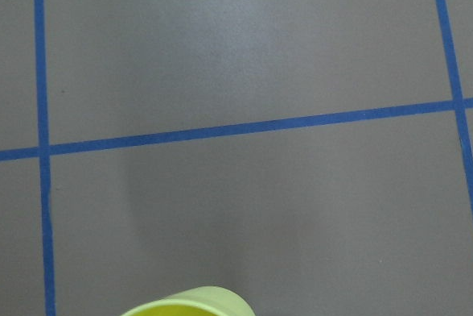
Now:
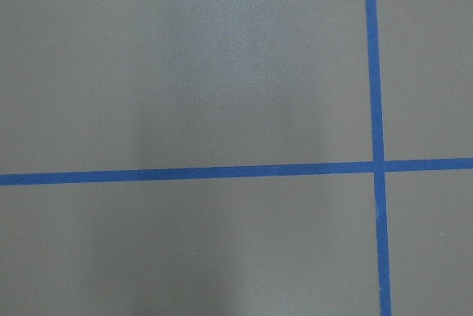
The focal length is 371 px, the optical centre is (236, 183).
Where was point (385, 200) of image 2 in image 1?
[468, 134]
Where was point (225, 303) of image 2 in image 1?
[329, 243]
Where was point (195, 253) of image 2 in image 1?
[295, 198]
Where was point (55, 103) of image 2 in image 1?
[150, 70]
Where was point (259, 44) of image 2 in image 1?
[335, 3]
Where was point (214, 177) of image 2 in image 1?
[306, 126]
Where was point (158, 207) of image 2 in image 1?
[256, 158]
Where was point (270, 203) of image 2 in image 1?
[361, 146]
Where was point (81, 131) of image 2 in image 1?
[177, 93]
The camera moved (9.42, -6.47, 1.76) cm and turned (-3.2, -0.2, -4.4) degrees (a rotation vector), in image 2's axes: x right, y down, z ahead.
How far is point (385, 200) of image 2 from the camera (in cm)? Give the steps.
Match in image 1: (468, 134)
Lens distortion: small
Without the rotation = (468, 134) rotated by (3.2, 0.2, 4.4) degrees = (475, 131)
Shift in x = 475 - 385 = 90 px
Pixels from centre = 475 - 236 = 239 px
Depth = (focal length * move right - pixels from centre * move ahead) / shift = (371 * 9.42 - 239 * 1.76) / 90 = (3494.82 - 420.64) / 90 = 3074.18 / 90 = 34.2 cm
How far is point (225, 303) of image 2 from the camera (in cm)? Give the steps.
Match in image 1: (329, 243)
Lens distortion: small
Without the rotation = (329, 243) rotated by (3.2, 0.2, 4.4) degrees = (326, 229)
Shift in x = 326 - 225 = 101 px
Pixels from centre = 326 - 236 = 90 px
Depth = (focal length * move right - pixels from centre * move ahead) / shift = (371 * 9.42 - 90 * 1.76) / 101 = (3494.82 - 158.4) / 101 = 3336.42 / 101 = 33.0 cm
